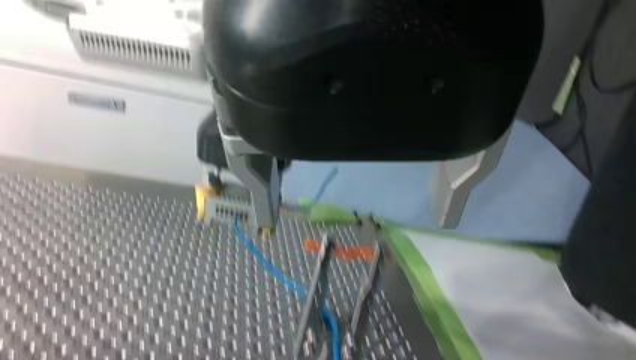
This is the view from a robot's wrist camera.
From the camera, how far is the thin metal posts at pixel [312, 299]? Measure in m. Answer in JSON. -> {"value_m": 0.207}
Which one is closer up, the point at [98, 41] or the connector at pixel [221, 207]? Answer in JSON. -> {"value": "point at [98, 41]"}
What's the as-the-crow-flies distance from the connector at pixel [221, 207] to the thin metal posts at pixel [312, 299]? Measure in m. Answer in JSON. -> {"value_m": 0.173}
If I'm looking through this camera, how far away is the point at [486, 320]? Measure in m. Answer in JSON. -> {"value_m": 0.509}
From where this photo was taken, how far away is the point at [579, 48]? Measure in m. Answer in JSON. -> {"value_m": 1.057}
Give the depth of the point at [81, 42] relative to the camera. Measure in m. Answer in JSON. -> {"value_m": 0.246}
